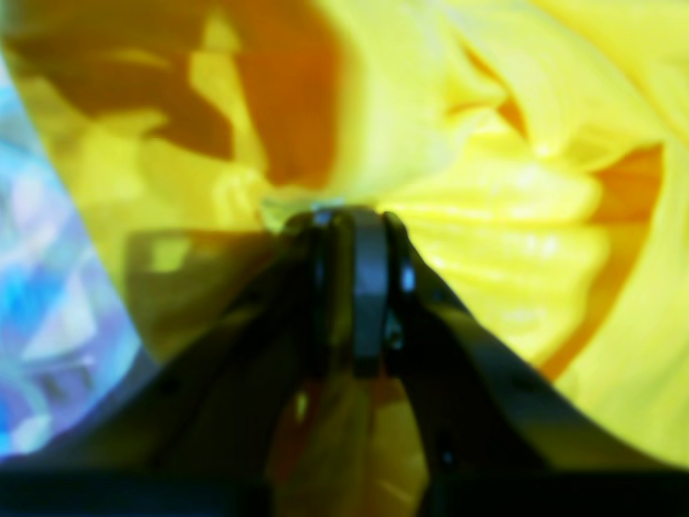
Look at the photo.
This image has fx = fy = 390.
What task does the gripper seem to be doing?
It seems to be gripping or handling a piece of yellow fabric.
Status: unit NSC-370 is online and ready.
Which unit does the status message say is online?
NSC-370
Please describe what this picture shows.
A blurry close-up shows dark gripper fingers against crumpled yellow fabric, with a blue, white and purple patterned surface at the left.
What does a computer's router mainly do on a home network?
Directs data between devices and the internet
depth of the surface at x=152, y=410
I need it in cm. Return JSON.
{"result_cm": 5.7}
